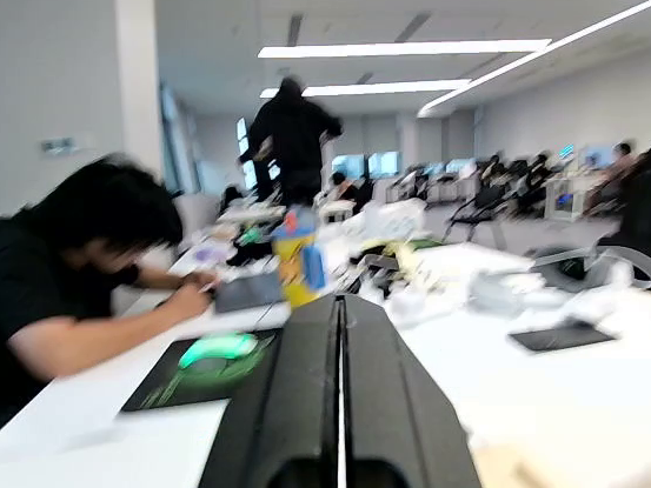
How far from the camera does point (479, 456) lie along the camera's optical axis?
331mm

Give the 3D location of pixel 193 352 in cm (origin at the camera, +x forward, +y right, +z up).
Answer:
(59.6, -22.4, -18.5)

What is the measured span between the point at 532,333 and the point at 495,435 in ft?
0.865

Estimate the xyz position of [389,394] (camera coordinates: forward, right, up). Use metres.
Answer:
(0.059, 0.011, -0.026)

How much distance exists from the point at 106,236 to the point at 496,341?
2.464ft

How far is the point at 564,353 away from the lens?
503 mm

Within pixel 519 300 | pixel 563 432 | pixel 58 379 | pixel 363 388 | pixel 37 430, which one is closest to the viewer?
pixel 363 388

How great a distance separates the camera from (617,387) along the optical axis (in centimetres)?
41.5

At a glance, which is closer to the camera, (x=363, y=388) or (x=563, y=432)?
(x=363, y=388)

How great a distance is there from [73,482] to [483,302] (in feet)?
2.230

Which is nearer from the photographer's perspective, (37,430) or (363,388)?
(363,388)

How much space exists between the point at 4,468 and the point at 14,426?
9.2 centimetres

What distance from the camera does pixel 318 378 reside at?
6.3 centimetres

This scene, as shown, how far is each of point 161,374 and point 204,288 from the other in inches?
13.29

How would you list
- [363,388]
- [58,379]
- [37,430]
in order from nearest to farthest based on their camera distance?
[363,388] < [37,430] < [58,379]

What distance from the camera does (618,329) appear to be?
0.554m

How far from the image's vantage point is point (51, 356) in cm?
56.8

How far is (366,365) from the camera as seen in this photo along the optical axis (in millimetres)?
64

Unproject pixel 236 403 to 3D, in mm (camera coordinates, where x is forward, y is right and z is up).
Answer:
(60, -16, -28)

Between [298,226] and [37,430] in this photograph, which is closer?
[37,430]

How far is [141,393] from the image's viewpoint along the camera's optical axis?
1.641ft

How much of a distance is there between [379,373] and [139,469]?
16.46 inches

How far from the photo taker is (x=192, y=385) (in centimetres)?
51.0
